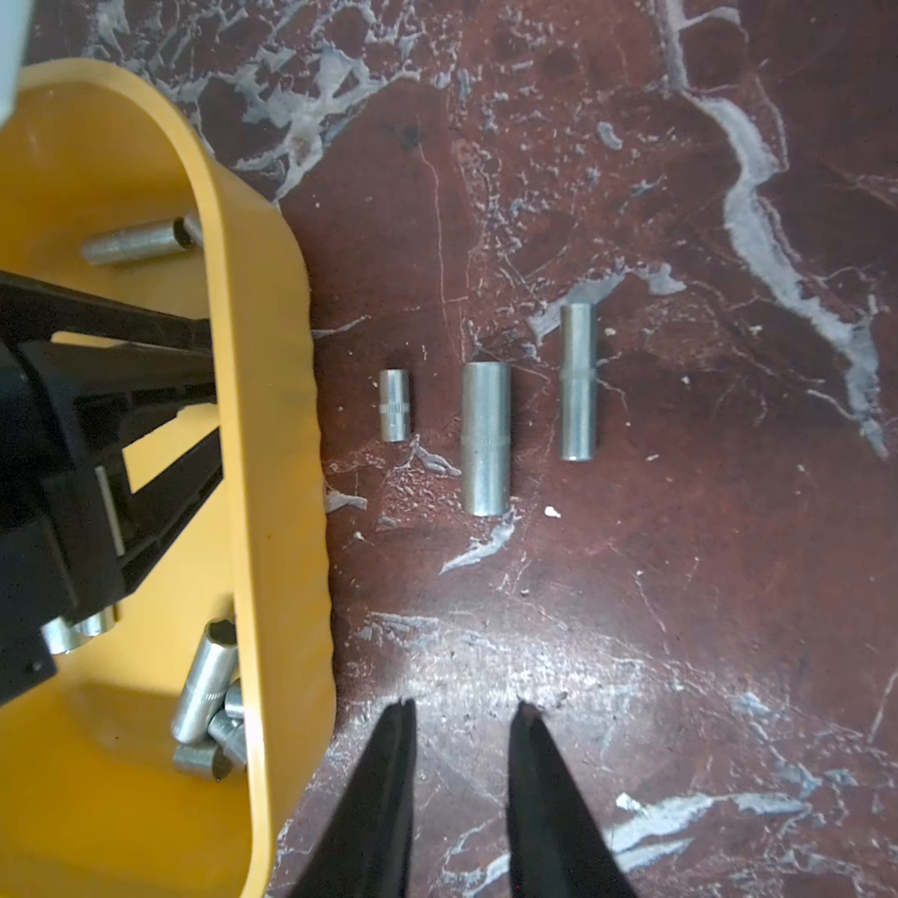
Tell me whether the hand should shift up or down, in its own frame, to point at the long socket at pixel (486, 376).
up
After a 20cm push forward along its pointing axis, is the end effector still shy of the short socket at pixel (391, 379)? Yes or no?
no
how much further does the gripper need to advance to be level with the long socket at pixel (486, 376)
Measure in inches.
3.7
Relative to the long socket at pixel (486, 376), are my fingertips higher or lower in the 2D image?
lower
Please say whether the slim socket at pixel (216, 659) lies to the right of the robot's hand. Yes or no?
no
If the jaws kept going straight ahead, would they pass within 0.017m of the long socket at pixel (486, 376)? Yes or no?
no
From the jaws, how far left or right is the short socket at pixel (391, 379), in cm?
left 2.5
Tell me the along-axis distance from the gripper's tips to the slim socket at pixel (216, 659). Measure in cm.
7.9
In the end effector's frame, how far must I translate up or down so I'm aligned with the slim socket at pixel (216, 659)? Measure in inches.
down 2.9
